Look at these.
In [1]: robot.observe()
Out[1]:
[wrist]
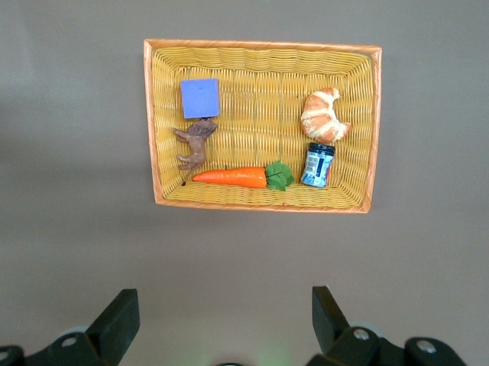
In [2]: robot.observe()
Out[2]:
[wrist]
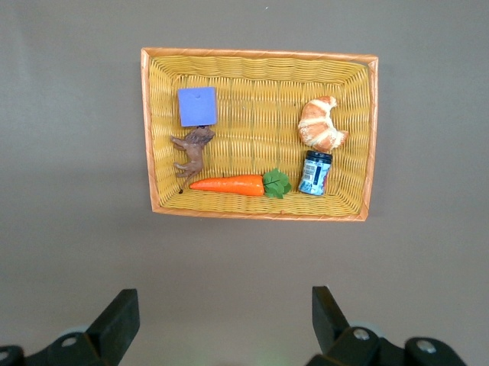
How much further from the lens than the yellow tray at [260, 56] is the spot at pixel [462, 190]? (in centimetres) around 9.7 centimetres
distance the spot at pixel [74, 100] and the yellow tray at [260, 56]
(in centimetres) around 36.2 centimetres
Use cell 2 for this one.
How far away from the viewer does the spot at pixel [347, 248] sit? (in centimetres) around 59.8 centimetres
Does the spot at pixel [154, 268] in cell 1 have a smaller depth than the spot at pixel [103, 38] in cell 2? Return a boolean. false
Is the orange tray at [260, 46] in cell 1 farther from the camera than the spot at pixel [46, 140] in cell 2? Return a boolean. false
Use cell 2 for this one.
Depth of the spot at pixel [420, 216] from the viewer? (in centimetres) around 58.5 centimetres
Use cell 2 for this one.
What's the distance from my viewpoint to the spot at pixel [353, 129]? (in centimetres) around 53.6 centimetres
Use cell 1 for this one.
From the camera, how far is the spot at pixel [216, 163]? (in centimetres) around 57.3 centimetres
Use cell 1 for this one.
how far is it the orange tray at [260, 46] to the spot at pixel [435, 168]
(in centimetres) around 40.4 centimetres
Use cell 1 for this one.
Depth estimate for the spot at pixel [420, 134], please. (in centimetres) around 55.7 centimetres
